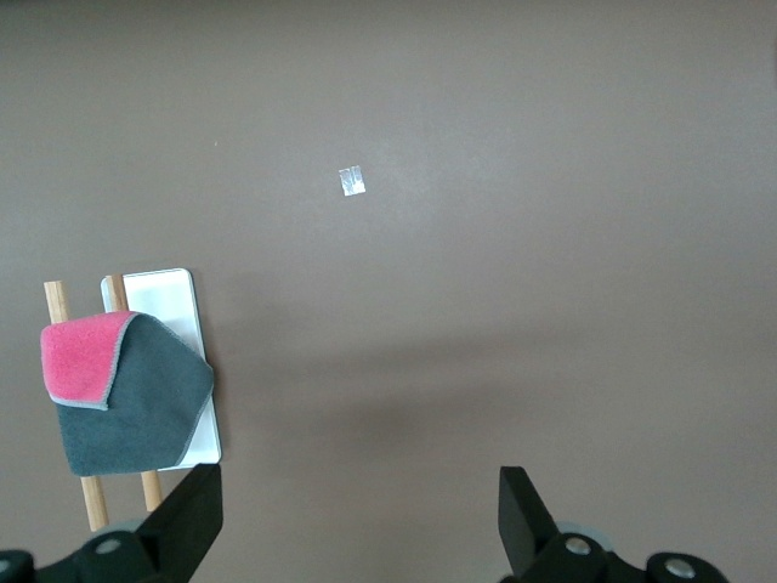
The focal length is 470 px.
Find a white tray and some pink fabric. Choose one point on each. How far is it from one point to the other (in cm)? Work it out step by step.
White tray: at (163, 294), depth ~ 55.2 cm
Pink fabric: at (79, 349), depth ~ 42.3 cm
Gap in the image plane ~ 5.2 cm
Depth gap = 55.2 - 42.3 = 12.9 cm
Total distance = sqrt(gap in the image plane**2 + depth gap**2) = sqrt(5.2**2 + 12.9**2) = 13.9 cm
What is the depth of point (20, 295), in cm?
56.2
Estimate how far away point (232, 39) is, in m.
0.525
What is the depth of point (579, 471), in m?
0.564
